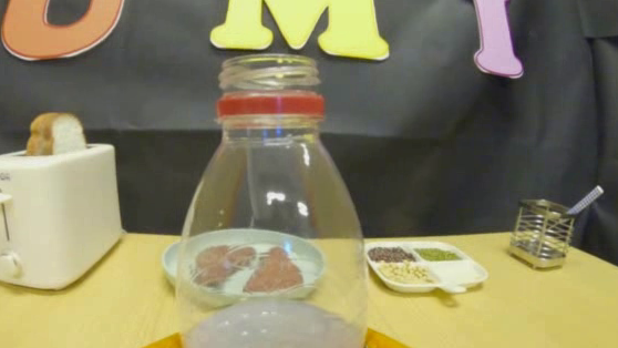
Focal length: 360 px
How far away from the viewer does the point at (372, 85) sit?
26.3 inches
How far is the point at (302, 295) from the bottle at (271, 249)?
0.7 inches
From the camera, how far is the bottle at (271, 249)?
3.6 inches
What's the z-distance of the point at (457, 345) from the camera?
10.8 inches
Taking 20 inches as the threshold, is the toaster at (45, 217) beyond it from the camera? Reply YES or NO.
NO
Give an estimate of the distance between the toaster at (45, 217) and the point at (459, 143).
29.2 inches
